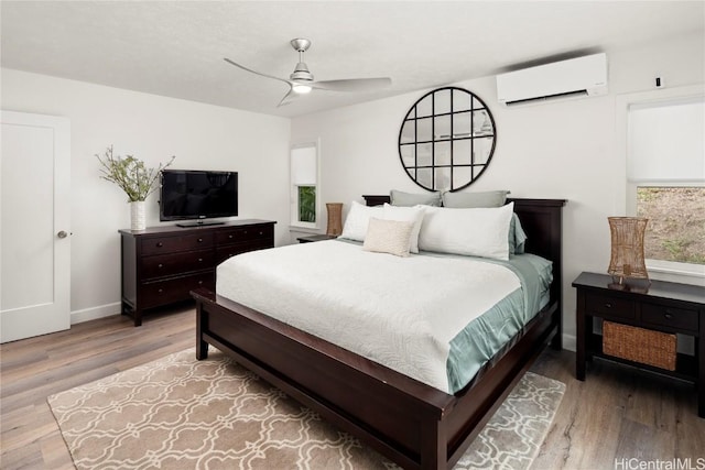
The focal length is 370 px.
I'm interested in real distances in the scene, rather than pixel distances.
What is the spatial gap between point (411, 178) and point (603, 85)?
1950mm

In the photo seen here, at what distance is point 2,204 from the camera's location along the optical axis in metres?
3.38

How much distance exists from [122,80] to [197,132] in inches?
41.6

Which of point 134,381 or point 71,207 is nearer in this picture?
point 134,381

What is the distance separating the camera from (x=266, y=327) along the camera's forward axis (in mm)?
2289

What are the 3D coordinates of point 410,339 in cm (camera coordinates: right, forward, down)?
(26, 167, 47)

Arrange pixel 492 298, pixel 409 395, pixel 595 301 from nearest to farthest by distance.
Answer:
pixel 409 395 < pixel 492 298 < pixel 595 301

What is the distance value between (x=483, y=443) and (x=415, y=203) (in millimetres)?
2353

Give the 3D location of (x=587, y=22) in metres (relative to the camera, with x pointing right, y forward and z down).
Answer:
(1.56, 2.47, -1.41)

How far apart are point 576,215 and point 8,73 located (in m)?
5.22

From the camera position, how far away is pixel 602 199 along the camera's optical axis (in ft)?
10.0

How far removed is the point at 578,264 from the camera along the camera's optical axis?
3.19 metres

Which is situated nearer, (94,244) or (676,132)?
(676,132)

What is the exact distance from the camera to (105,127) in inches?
156

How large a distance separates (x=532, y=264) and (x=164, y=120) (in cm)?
423

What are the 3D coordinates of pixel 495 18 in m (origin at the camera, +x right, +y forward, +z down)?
(0.92, 2.42, -1.41)

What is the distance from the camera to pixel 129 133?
13.6 ft

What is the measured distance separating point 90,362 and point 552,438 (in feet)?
11.0

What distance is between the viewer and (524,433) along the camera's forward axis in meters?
2.10

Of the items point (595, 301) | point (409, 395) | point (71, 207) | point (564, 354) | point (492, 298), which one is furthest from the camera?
point (71, 207)

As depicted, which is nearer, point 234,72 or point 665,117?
point 665,117

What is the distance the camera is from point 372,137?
463cm

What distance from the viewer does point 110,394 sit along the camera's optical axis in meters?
2.51
